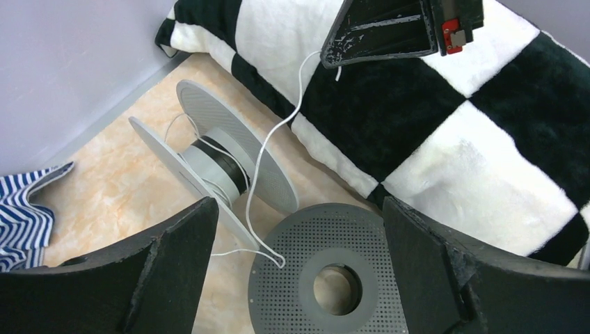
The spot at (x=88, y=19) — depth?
I'd estimate 421 millimeters.

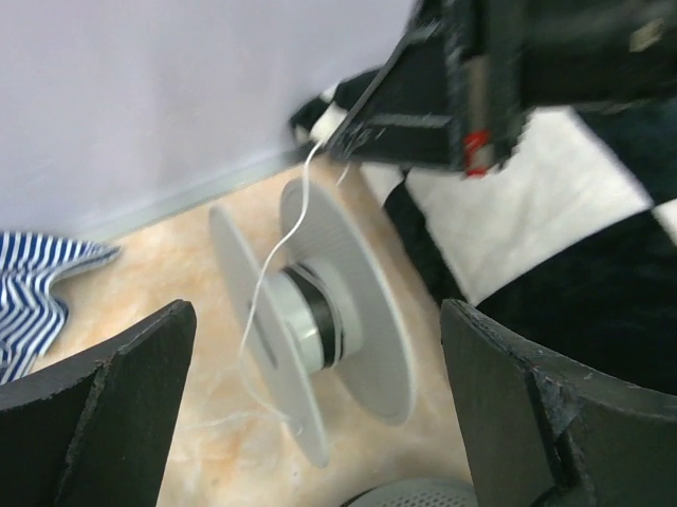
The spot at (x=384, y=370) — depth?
I'd estimate 296 millimeters.

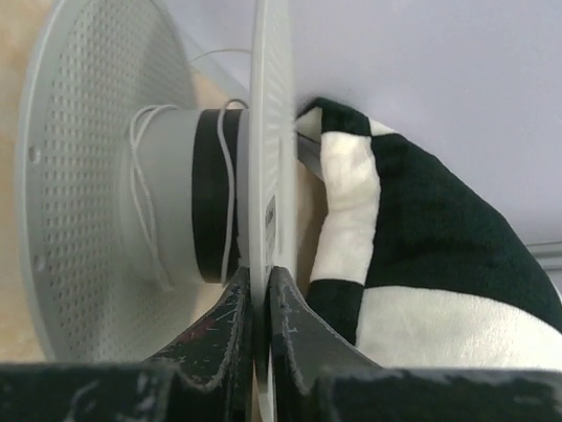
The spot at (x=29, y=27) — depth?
I'd estimate 242 millimeters.

